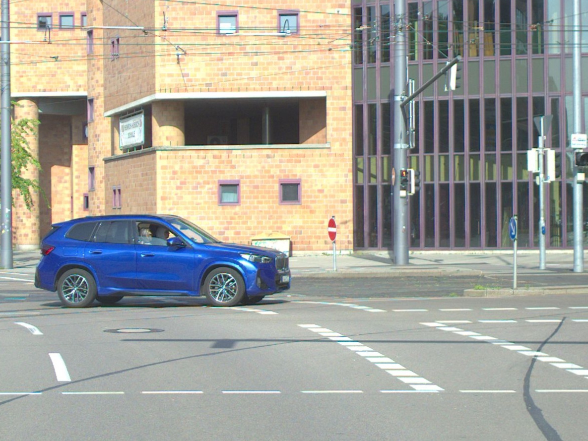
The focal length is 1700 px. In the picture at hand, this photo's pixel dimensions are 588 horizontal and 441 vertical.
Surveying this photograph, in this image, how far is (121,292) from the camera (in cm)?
2942

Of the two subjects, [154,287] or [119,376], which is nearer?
[119,376]

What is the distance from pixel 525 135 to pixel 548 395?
5016cm

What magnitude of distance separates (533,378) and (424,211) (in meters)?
49.8

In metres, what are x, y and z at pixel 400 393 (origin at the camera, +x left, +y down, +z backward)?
(-0.96, 1.54, -15.27)

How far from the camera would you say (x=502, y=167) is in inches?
2565

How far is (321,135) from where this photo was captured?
6933cm

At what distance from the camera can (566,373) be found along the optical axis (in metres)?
17.3

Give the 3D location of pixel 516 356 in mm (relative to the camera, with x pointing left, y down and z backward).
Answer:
(-2485, 1511, -19132)

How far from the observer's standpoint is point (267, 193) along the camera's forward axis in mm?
67092

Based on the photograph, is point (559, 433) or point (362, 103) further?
point (362, 103)

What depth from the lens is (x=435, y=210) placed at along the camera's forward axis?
66038 mm

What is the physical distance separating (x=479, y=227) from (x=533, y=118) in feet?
15.0

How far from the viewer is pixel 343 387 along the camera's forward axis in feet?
51.4

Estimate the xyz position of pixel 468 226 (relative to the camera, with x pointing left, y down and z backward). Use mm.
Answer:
(-6684, 239, -65515)

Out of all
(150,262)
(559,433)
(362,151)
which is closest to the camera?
(559,433)

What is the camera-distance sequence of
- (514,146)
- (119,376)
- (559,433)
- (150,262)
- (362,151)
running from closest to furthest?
(559,433) → (119,376) → (150,262) → (362,151) → (514,146)

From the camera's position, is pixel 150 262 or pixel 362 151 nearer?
pixel 150 262

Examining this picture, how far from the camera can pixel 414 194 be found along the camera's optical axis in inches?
2324

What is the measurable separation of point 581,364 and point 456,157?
47829mm

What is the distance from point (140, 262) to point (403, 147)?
38.3 meters

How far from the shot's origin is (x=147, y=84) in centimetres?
7233

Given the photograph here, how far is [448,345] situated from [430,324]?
11.7 feet
